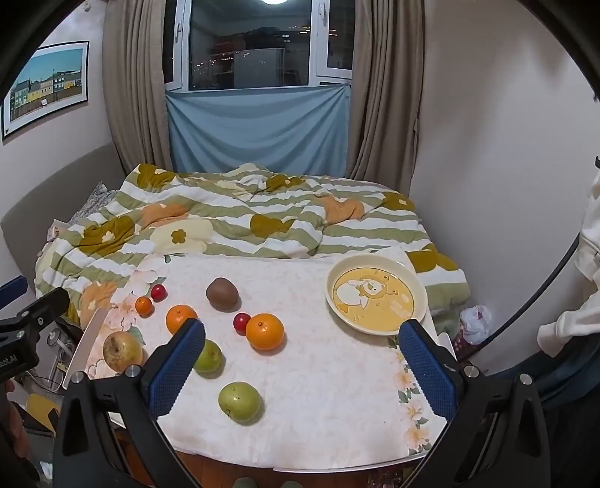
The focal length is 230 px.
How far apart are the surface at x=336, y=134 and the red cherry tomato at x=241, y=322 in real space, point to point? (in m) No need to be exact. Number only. 1.5
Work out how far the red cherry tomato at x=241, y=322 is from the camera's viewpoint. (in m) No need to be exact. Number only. 0.4
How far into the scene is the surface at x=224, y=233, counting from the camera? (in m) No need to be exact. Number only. 0.9
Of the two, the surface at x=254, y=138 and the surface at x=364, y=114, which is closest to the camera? surface at x=364, y=114
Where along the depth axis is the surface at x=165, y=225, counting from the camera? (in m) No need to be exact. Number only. 0.9
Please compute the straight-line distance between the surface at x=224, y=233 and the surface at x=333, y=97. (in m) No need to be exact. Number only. 1.2
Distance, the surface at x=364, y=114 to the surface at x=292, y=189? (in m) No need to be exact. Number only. 0.7
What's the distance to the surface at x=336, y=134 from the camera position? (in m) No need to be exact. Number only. 1.4
